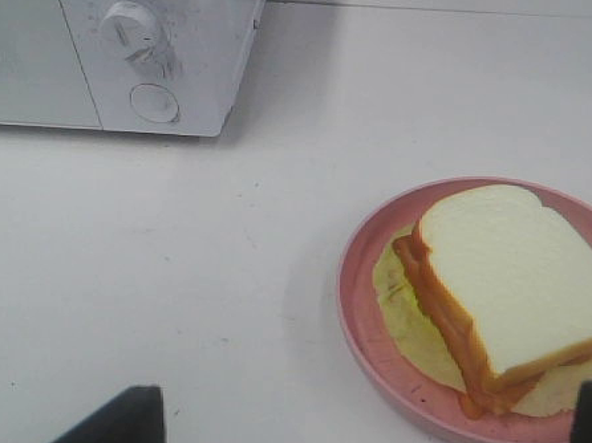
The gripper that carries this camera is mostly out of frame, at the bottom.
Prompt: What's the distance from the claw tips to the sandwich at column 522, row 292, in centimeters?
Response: I'd put it at 27.3 centimetres.

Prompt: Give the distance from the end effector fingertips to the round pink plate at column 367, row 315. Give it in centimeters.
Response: Around 29.6 centimetres to the round pink plate at column 367, row 315.

